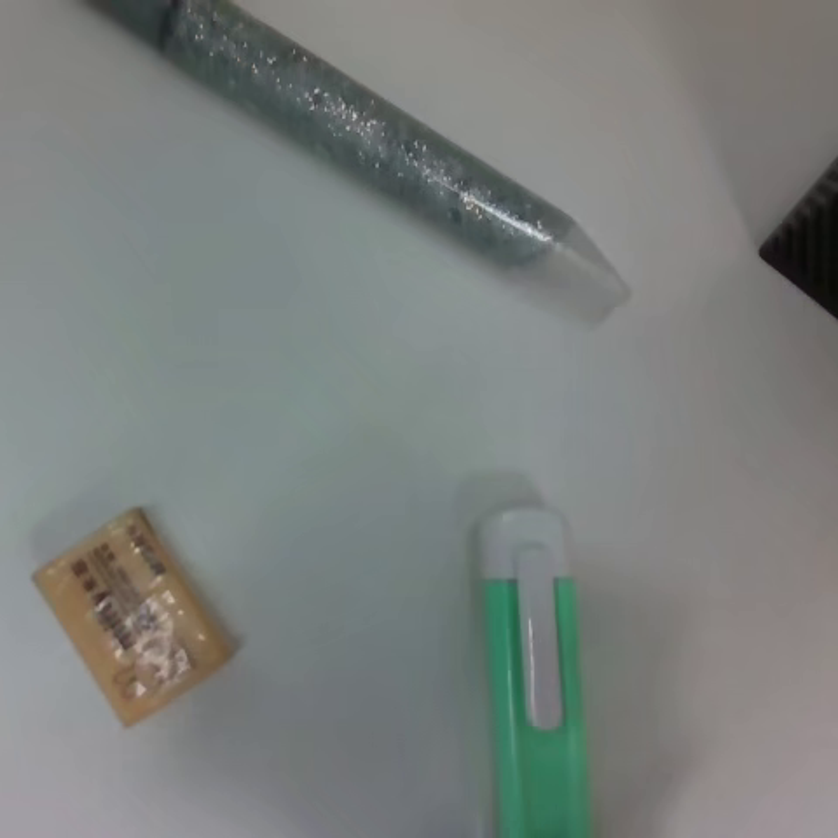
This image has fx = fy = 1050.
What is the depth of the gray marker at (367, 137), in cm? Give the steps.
Real size ≈ 1.4 cm
Edges: (347, 170), (389, 103)
Size in pixels = √((389 − 347)² + (170 − 103)²) = 79 px
Depth = focal length × real size ÷ size in pixels = 1050 × 1.4 ÷ 79 = 18.6 cm
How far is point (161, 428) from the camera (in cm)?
19.7
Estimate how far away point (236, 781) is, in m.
0.188
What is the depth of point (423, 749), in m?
0.189
